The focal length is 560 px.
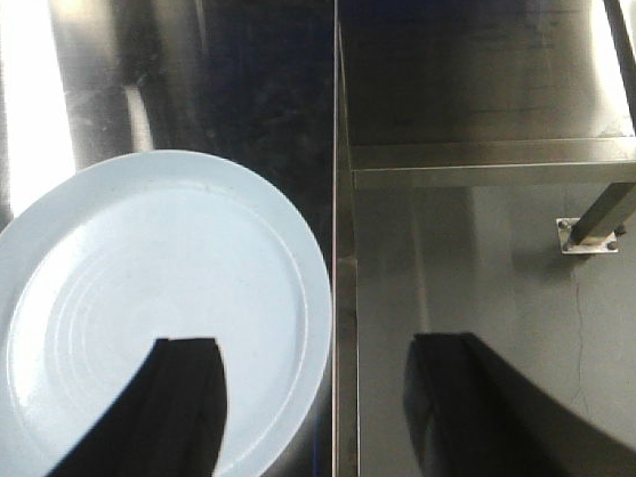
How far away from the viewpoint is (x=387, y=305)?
1.091 meters

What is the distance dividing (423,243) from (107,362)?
915 millimetres

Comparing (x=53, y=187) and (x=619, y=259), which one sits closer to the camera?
(x=53, y=187)

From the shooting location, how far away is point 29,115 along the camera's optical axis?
34.2cm

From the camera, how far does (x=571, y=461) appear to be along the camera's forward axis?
7.5 centimetres

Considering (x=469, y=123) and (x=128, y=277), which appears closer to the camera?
(x=128, y=277)

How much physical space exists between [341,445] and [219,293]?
9.0 cm

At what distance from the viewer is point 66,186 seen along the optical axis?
0.971 ft

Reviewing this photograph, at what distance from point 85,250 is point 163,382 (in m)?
0.222

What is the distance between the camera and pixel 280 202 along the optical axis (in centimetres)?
28.1

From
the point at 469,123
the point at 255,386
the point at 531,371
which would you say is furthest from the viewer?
the point at 531,371

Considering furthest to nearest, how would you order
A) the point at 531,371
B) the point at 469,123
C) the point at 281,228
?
the point at 531,371, the point at 469,123, the point at 281,228

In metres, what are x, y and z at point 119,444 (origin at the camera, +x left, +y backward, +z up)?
(0.028, -0.081, -0.029)

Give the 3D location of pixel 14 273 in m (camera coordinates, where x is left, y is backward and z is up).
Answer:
(0.153, -0.287, -0.017)

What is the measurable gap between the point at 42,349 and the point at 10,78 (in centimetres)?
18.6

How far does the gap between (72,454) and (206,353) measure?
29 mm

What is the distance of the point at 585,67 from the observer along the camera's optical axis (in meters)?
0.816

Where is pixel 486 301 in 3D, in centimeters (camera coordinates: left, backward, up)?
(-31.2, -107.2, -11.7)

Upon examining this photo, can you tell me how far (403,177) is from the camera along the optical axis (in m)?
0.755

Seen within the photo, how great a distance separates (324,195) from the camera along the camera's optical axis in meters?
0.302

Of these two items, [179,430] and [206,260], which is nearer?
[179,430]

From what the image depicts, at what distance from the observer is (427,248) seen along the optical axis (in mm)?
1125
